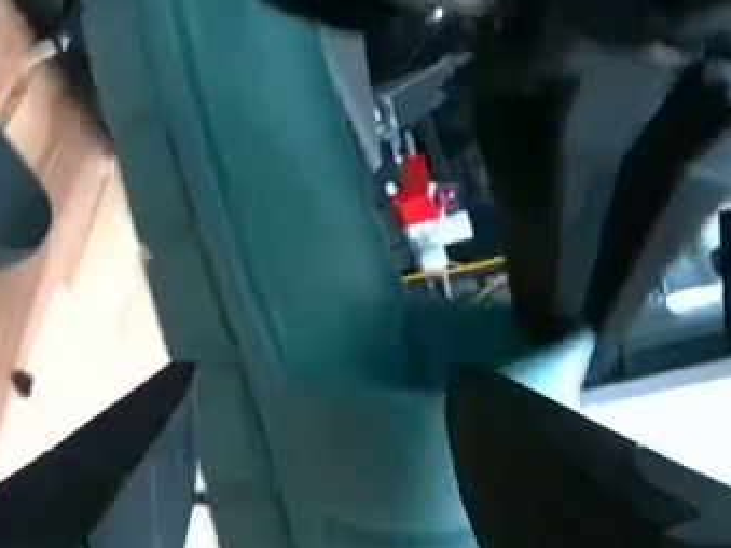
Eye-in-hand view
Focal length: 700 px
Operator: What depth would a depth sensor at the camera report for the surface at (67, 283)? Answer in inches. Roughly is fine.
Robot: 18
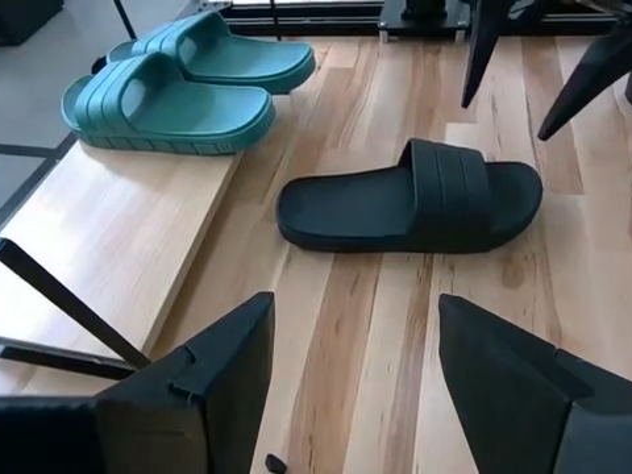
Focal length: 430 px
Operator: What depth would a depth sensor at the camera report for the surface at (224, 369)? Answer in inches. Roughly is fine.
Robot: 3
